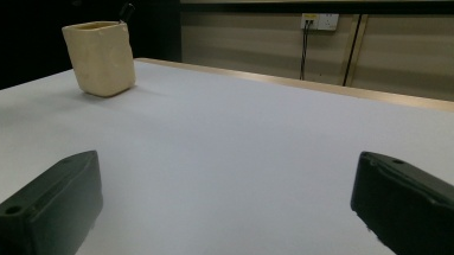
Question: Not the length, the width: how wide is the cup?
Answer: 9.7 cm

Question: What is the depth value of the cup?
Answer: 39.5 cm

